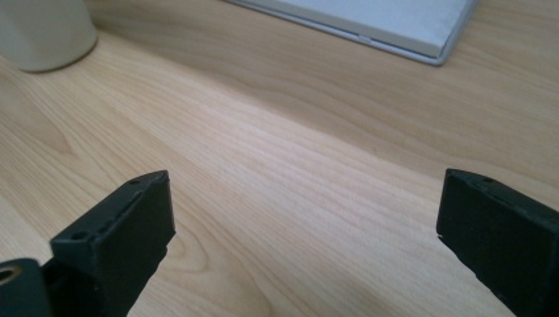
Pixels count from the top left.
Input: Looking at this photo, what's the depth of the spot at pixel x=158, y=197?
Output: Looks like 3.0 inches.
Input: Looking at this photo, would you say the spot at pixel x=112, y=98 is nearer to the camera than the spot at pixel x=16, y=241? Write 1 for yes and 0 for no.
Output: 0
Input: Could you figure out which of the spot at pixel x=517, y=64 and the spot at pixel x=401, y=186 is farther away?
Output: The spot at pixel x=517, y=64 is more distant.
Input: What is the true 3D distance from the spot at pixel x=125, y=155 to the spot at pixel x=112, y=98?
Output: That's roughly 2.2 inches.
